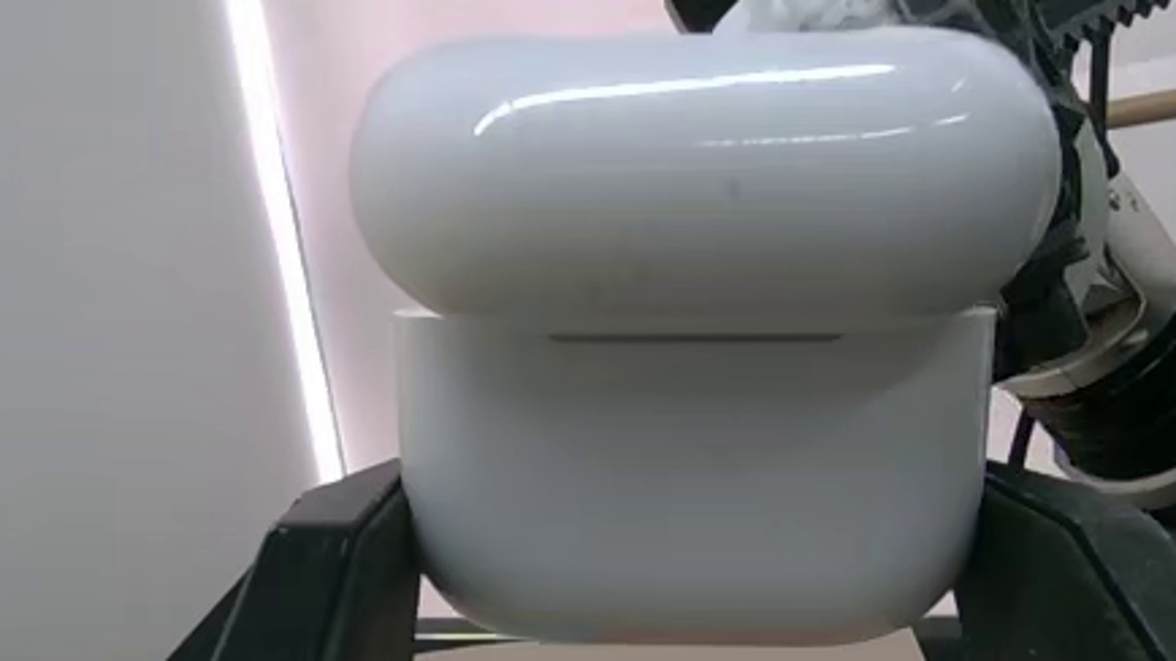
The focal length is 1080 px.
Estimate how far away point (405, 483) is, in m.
0.094
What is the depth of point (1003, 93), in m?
0.069
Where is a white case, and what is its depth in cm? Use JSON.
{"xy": [692, 367], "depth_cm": 8.5}
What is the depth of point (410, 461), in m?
0.092
